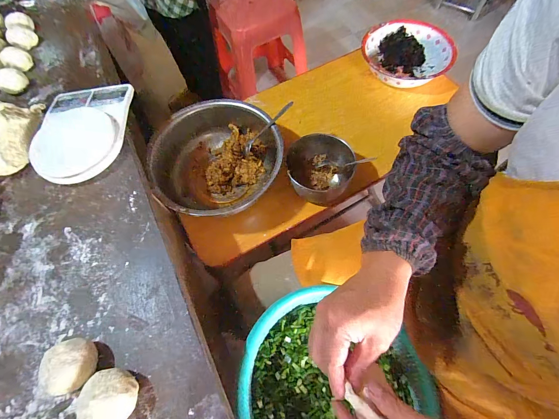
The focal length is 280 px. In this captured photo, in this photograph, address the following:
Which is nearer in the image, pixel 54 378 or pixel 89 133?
pixel 54 378

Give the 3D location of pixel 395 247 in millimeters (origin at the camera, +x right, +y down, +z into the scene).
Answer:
(125, 41, 303)

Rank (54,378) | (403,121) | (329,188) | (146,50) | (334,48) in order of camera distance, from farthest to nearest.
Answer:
(334,48) > (146,50) > (403,121) > (329,188) > (54,378)

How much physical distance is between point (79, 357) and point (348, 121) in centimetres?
71.3

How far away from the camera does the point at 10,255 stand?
422mm

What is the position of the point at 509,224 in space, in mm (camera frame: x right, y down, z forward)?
(227, 15, 276)

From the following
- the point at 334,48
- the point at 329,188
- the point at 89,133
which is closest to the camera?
the point at 89,133

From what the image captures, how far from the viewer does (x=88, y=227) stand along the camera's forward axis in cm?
43.2

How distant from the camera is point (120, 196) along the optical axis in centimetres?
45.3

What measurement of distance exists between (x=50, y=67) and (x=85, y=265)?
51.7 centimetres

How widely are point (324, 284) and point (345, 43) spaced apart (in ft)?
6.096

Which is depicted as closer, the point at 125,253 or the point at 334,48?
the point at 125,253

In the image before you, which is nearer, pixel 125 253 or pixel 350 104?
pixel 125 253

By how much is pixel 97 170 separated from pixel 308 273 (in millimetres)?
402

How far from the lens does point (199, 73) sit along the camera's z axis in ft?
4.939

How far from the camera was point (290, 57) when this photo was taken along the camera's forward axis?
152.7 centimetres

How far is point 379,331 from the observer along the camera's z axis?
0.895ft

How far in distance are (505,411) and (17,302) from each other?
647 mm

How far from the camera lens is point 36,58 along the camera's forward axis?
2.107 ft

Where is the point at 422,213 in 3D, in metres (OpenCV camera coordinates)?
(0.163, 0.004, 0.318)

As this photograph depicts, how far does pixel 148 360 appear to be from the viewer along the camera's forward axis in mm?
342

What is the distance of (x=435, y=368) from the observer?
0.384 meters

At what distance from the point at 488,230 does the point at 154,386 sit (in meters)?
0.426
